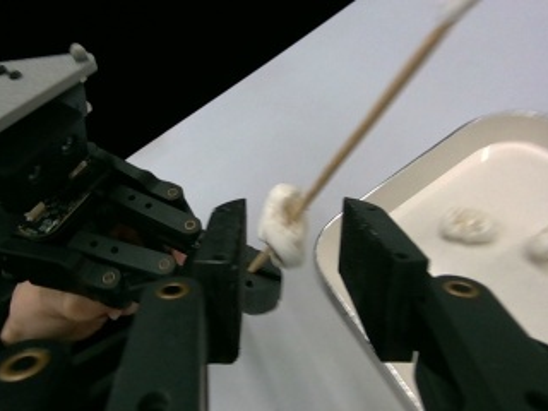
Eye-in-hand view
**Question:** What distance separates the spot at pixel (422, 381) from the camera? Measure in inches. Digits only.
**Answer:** 2.7

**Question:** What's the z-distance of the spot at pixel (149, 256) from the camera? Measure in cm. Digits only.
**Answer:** 15.5

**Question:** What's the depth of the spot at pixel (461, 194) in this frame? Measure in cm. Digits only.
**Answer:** 21.7

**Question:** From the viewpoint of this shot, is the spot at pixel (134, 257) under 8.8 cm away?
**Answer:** Nope

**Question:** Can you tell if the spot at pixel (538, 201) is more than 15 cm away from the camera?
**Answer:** Yep

